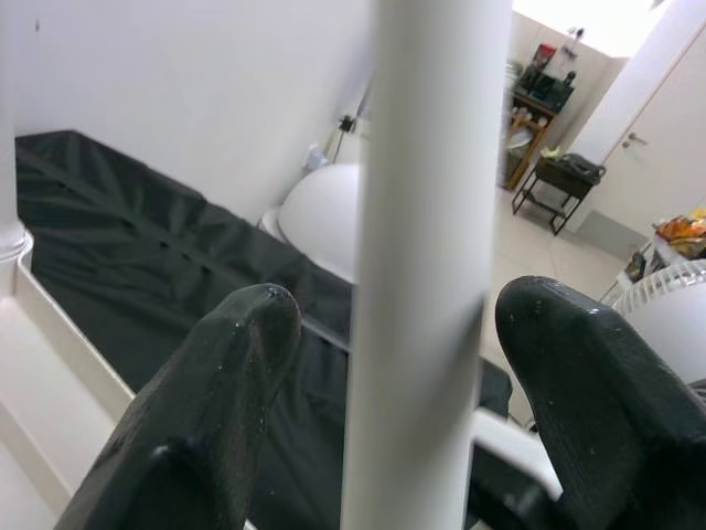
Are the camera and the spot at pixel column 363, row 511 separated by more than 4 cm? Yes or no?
Yes.
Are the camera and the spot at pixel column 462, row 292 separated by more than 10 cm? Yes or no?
No.
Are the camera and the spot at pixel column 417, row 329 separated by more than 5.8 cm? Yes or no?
Yes.
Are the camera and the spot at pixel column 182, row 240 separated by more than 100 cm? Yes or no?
No.
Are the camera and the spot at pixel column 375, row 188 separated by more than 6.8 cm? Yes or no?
Yes.
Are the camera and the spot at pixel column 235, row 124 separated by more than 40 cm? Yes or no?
Yes.
